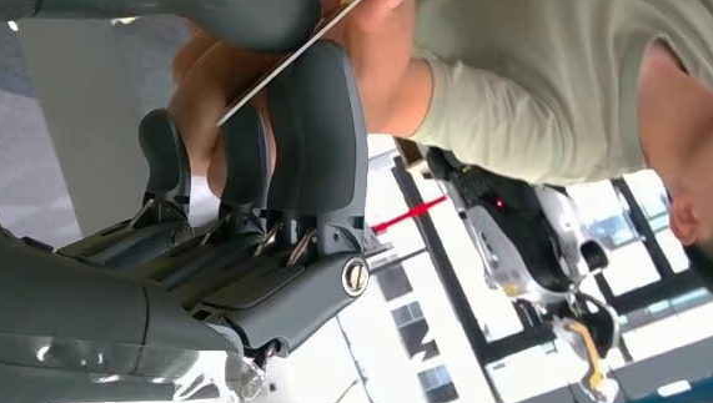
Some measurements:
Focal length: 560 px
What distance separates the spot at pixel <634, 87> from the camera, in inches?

22.6 in.

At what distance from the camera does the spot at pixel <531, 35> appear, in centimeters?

Around 58.7 cm.

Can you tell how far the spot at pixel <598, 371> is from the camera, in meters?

Estimated at 1.247 m.

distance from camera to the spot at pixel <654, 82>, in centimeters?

The depth is 56.8 cm.

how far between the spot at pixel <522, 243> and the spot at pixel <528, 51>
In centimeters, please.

Close to 68.4 cm.

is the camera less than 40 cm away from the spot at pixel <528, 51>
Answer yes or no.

No

